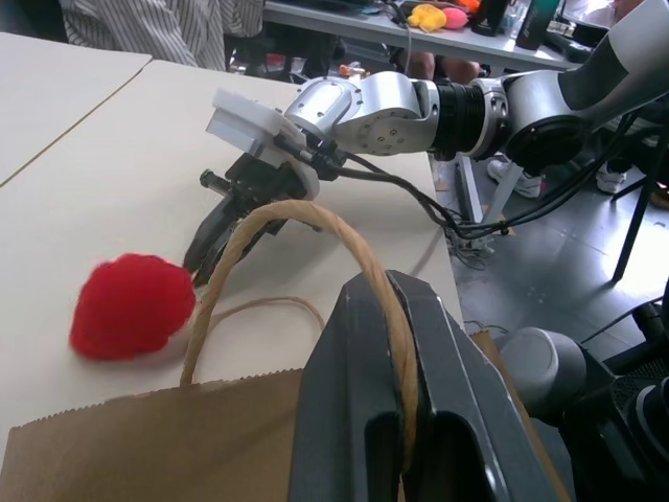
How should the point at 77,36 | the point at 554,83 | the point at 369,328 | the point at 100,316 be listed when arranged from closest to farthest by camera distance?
the point at 369,328 → the point at 100,316 → the point at 554,83 → the point at 77,36

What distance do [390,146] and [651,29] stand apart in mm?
195

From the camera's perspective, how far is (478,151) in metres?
0.36

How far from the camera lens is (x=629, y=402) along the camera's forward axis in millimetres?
339

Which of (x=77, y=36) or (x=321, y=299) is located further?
(x=77, y=36)

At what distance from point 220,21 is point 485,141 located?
0.83 m

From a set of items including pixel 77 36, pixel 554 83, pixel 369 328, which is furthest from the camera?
pixel 77 36

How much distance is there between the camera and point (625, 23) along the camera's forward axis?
29.8 centimetres

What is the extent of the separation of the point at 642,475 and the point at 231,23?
3.582ft

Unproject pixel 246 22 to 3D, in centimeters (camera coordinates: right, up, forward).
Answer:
(-21.4, 56.1, 99.6)

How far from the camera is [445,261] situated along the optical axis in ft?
1.22

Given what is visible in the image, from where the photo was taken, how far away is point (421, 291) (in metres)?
0.08

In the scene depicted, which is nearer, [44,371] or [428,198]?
[44,371]

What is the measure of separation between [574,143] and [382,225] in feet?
0.57

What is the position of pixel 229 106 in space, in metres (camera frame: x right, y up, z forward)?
(-0.063, 0.088, 0.246)

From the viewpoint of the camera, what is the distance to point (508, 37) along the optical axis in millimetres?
1186

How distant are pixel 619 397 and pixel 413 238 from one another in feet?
0.72

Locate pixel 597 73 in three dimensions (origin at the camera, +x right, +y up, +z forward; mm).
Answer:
(199, 136, 310)

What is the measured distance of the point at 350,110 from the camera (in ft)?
1.06

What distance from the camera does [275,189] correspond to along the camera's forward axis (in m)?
0.29

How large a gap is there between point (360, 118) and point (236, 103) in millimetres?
108

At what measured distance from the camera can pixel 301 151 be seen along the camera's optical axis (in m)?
0.28
